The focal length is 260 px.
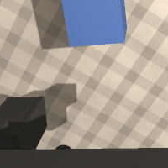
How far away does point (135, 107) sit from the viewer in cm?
28.7

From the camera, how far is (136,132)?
0.301m

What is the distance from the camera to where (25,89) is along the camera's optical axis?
11.91 inches

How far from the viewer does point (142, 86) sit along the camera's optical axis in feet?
0.899

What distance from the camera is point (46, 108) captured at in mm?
309

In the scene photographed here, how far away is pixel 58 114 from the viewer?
1.016 feet

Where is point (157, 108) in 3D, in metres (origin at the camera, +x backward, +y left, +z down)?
(-0.283, -0.082, 0.028)

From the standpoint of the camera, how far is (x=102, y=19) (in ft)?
0.658

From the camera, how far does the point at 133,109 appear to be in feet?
0.948

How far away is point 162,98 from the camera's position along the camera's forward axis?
276mm
